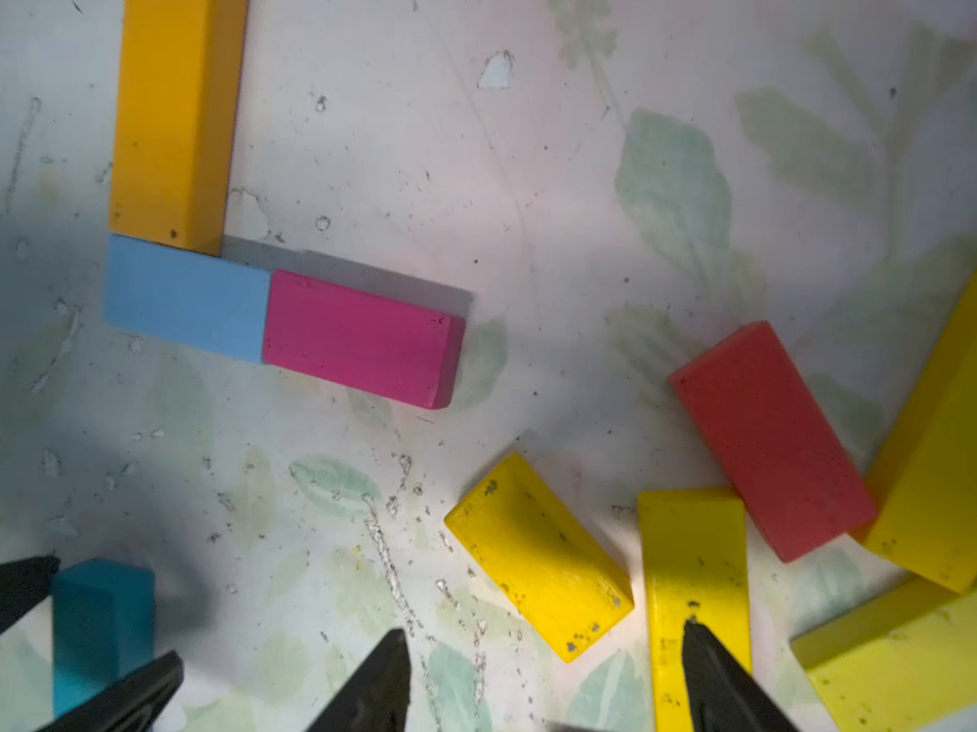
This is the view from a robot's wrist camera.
[request] Which of these is nearer to the robot's fingertips: the light blue block at <189, 299> or the amber long block at <178, 121>?
[reply] The light blue block
[request] Where's the magenta block at <362, 337> relative to you, gripper frame, all three ways, in inches?
[reply] Left: 2.1in, up: 1.6in, forward: 2.6in
[request] In the image from the wrist camera, what shift lines the gripper up on the red block at <772, 439>, in inches?
[reply] Right: 2.6in, up: 0.9in
[request] Along the tool's pointing axis, how far past the tip is the short yellow block at <537, 555>, in inches?
[reply] Approximately 1.5in
[request] In the direction the gripper is pointing, how far off is the red block at <772, 439>, in inches?
[reply] Approximately 1.6in
